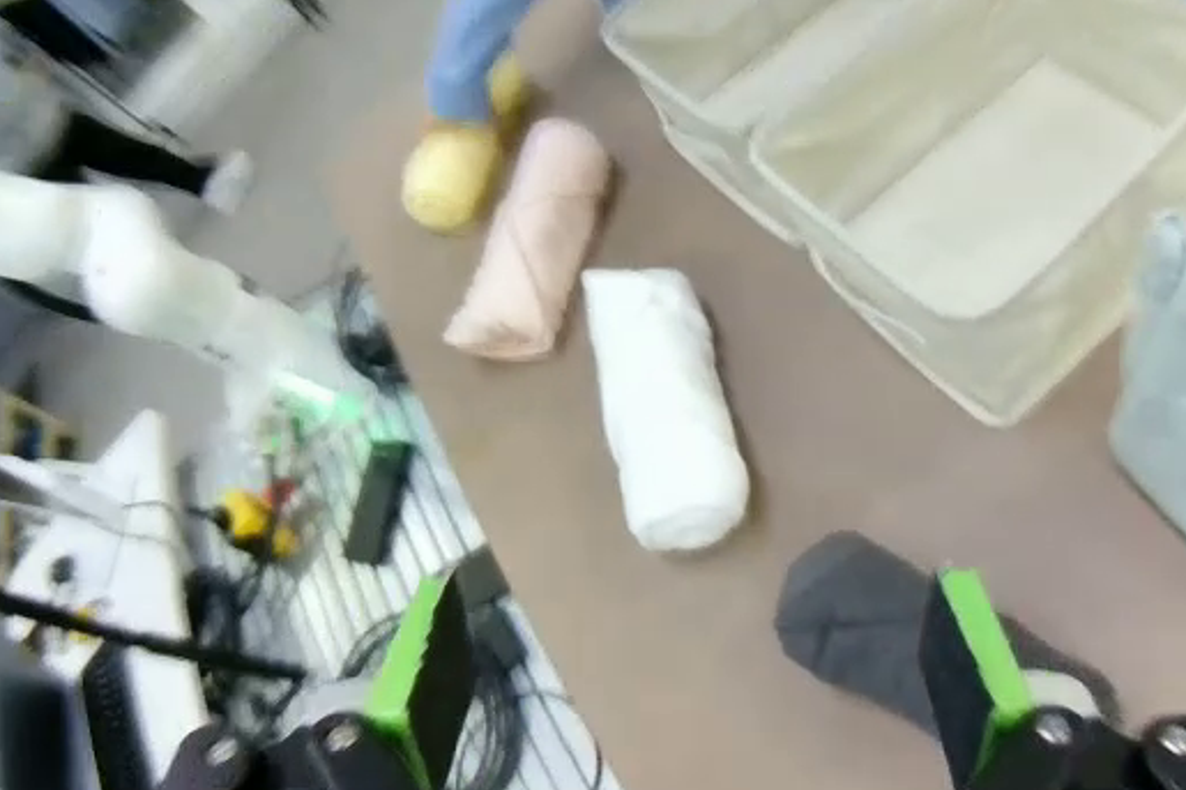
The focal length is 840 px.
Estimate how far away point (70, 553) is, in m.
1.091
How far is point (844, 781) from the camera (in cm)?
47.0
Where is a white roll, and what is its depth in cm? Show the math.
Pixel: (664, 408)
Endpoints: (604, 418), (721, 391)
Size in the image = √((721 - 604)² + (418 - 391)²) = 120 px
Real size ≈ 8.3 cm
Depth = focal length · real size / size in the image = 840 · 8.3 / 120 = 58.1 cm
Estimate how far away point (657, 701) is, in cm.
54.3
